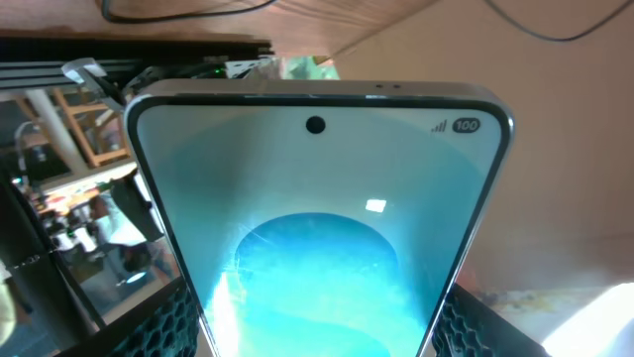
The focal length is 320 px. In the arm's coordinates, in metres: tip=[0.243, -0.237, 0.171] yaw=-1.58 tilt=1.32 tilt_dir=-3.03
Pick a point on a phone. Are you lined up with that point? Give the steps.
Phone: at (320, 178)
Going straight down, the gripper lands at: (314, 293)
Gap right in the image ≈ 0.017 m
Gap up in the image ≈ 0.023 m
Image right, in the arm's axes = (cos(yaw), sin(yaw)) = (cos(-1.58), sin(-1.58)) = (-0.009, -1.000)
Image up, in the arm's axes = (-sin(yaw), cos(yaw)) = (1.000, -0.009)
Move = gap right · image right + gap up · image up = 0.017 · (-0.009, -1.000) + 0.023 · (1.000, -0.009) = (0.023, -0.017) m
Goal = tip + move = (0.243, -0.237) + (0.023, -0.017) = (0.266, -0.254) m
Distance to move = √(0.023² + (-0.017)²) = 0.029 m
Lined up (within 0.02 m)? 0.029 ≥ 0.02, so no
